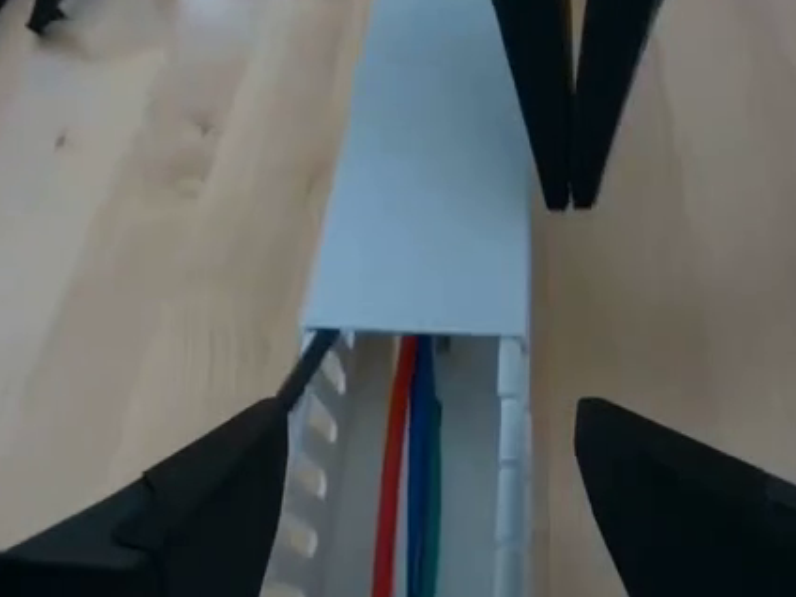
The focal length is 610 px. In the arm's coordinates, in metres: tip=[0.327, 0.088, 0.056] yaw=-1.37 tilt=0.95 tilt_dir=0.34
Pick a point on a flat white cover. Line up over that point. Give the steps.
Flat white cover: pixel (428, 183)
Going straight down, the gripper lands at: (467, 512)
Offset right in the image ≈ 0.000 m
Offset up in the image ≈ 0.062 m
Image right, in the arm's axes = (cos(yaw), sin(yaw)) = (cos(-1.37), sin(-1.37)) = (0.199, -0.980)
Image up, in the arm's axes = (-sin(yaw), cos(yaw)) = (0.980, 0.199)
Move = offset right × image right + offset up × image up = 0.000 × (0.199, -0.980) + 0.062 × (0.980, 0.199) = (0.061, 0.012) m
New position = tip + move = (0.327, 0.088) + (0.061, 0.012) = (0.388, 0.100) m
Length of the move = √(0.061² + 0.012²) = 0.062 m
Lined up before the move (within 0.02 m)? 0.062 ≥ 0.02, so no
